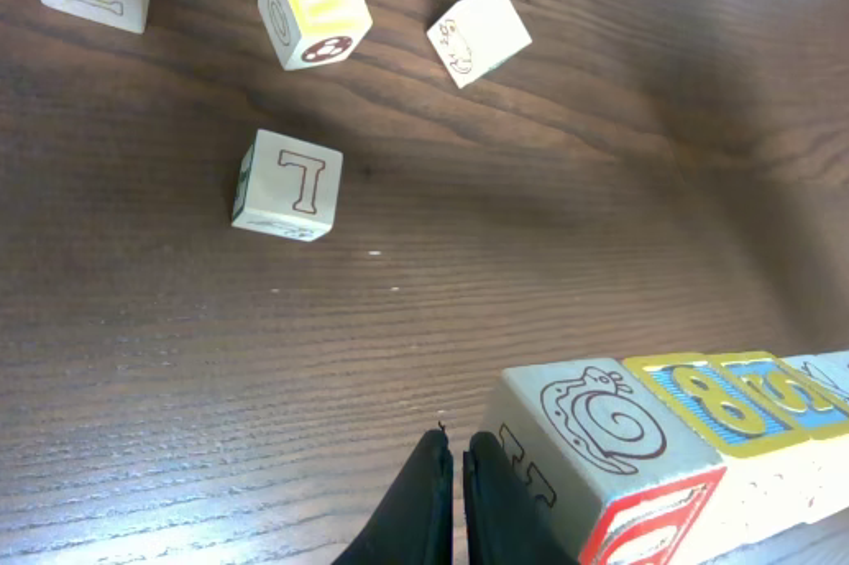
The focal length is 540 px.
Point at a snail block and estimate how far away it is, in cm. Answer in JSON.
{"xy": [312, 4], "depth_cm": 18.7}
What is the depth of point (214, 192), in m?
0.195
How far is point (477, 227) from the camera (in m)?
0.255
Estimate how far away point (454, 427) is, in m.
0.238
